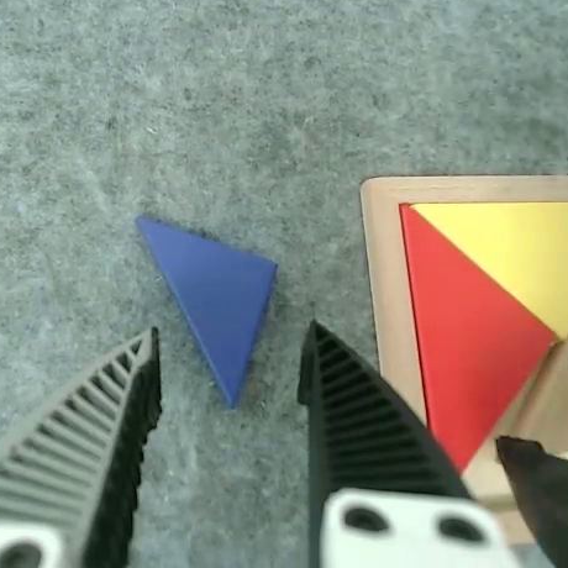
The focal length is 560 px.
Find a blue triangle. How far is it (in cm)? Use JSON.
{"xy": [210, 299], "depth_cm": 17.4}
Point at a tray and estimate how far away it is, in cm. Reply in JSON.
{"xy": [379, 259], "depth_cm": 19.0}
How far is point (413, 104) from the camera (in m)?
0.213
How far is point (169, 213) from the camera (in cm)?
18.9
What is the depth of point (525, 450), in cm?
15.0
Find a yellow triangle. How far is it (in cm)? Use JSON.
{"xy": [530, 254], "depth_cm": 19.5}
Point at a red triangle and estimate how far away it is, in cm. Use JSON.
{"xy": [456, 334], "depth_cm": 18.5}
